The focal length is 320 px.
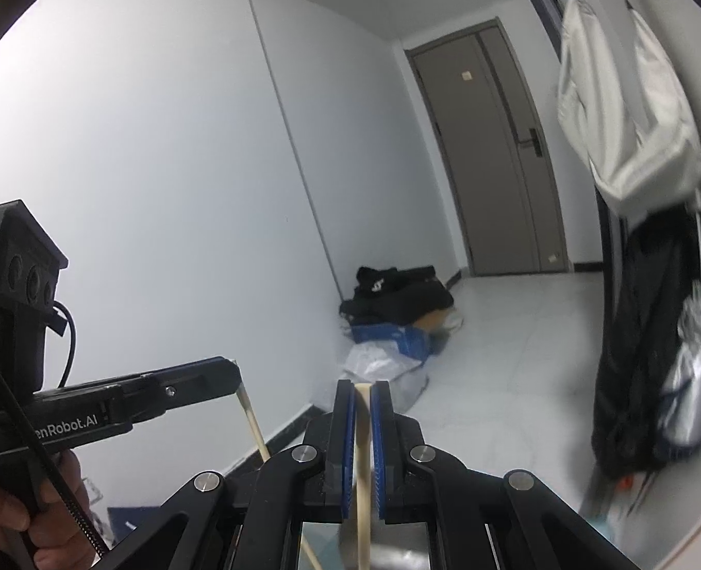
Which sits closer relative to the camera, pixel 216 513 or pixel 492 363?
pixel 216 513

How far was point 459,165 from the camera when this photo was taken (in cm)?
230.4

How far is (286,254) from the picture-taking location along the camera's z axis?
1.309m

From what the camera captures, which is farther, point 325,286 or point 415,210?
point 415,210

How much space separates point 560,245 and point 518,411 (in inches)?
63.19

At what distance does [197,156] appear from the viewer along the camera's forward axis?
101.7cm

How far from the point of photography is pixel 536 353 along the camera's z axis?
1267mm

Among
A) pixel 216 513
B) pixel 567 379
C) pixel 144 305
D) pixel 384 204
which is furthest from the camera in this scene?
pixel 384 204

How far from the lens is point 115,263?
2.638 feet

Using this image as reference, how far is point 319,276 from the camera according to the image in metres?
1.439

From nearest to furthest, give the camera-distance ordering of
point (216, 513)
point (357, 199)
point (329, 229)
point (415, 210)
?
point (216, 513)
point (329, 229)
point (357, 199)
point (415, 210)

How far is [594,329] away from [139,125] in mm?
2149

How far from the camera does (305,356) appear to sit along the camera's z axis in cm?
134.4

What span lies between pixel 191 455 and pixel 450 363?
47.68 inches

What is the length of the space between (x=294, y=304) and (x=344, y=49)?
1686mm

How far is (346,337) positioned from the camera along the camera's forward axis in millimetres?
1539

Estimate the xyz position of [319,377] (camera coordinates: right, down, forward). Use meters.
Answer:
(-0.143, 0.415, 1.388)

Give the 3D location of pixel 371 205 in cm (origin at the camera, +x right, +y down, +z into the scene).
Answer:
(11.9, -45.5, 176.4)

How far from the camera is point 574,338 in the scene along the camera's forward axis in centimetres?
124.2

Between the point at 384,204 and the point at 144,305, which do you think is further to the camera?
the point at 384,204

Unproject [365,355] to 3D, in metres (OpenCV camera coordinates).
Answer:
(0.067, 0.312, 1.392)

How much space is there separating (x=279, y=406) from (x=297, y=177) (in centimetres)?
99.6

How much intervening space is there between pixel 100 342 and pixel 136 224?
1.295 feet
